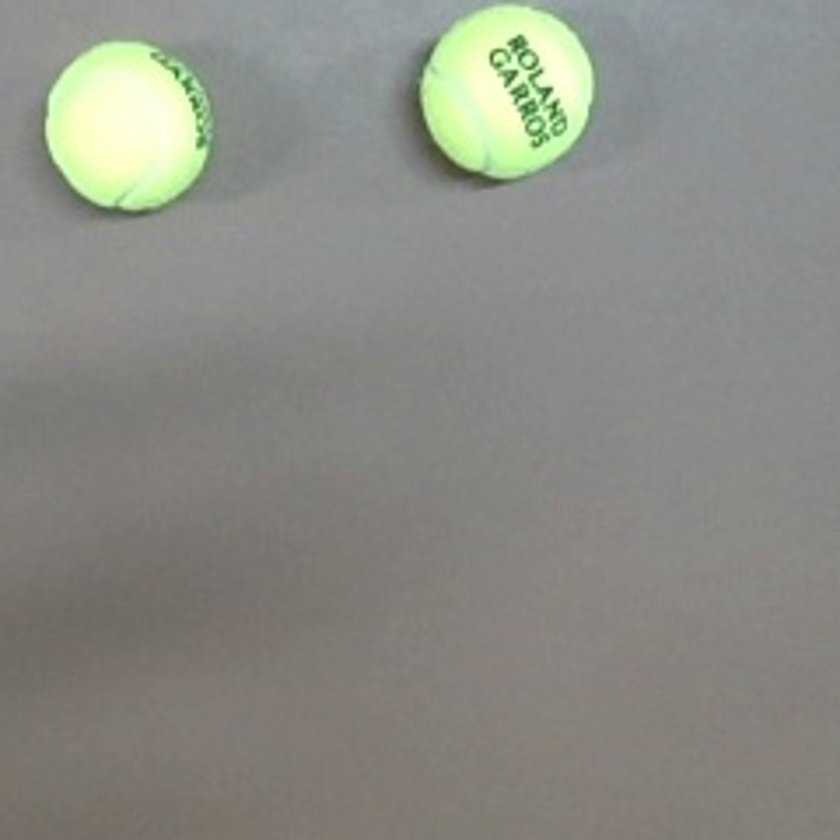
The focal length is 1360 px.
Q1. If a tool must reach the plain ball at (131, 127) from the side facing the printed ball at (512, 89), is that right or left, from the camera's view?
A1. right

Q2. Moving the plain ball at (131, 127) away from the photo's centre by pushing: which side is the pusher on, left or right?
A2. right

